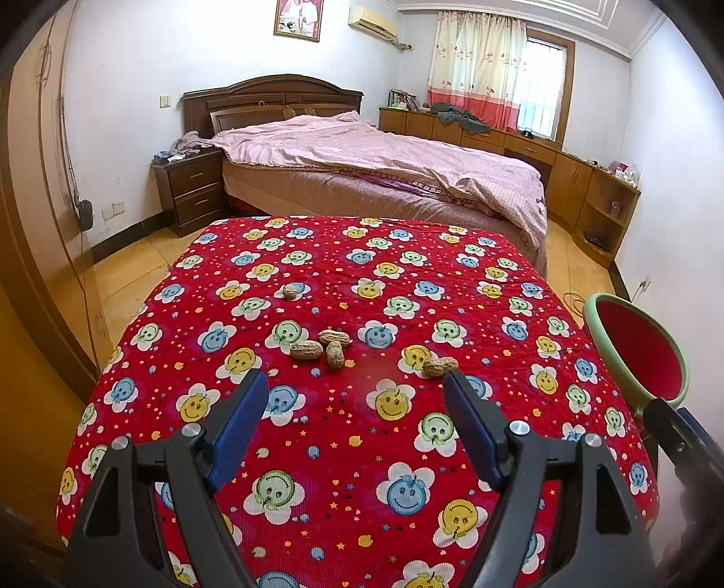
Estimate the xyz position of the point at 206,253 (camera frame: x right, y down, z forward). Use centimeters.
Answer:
(-22.8, -6.8, 36.8)

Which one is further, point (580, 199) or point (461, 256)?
point (580, 199)

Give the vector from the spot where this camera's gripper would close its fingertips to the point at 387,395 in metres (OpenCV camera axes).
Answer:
(0.023, 0.042, 0.082)

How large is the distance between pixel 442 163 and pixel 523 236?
2.258 feet

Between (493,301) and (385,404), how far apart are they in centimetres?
20.2

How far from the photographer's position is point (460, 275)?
0.362m

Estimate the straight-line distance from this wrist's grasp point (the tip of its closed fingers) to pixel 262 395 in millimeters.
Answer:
49

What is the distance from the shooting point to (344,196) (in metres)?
1.134

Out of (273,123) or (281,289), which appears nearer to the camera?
(281,289)

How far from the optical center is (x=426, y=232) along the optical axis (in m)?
0.462

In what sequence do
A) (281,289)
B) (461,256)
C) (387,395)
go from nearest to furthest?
(387,395), (281,289), (461,256)

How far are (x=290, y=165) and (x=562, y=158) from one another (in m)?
2.752

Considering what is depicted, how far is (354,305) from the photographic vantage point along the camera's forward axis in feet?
0.973

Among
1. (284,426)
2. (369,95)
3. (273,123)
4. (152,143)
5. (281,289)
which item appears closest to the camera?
(284,426)

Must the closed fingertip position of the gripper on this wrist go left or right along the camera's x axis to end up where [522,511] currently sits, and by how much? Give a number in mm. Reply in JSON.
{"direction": "right", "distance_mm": 37}

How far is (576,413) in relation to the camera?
190mm

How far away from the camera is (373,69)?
2.641 m

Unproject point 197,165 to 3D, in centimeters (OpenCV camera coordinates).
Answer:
(-102.9, -85.1, 141.0)

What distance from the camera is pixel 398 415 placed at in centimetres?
19.8

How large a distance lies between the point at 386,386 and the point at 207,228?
41.8 centimetres

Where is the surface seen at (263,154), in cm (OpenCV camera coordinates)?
(-56.6, -85.6, 142.0)

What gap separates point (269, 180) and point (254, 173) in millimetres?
142

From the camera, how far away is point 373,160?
1142mm

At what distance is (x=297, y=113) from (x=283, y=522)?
273.9cm

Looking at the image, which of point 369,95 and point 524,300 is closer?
point 524,300

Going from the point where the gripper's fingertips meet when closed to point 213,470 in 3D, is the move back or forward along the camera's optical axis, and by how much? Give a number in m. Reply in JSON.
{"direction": "back", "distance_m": 0.075}

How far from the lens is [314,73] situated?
6.782 ft
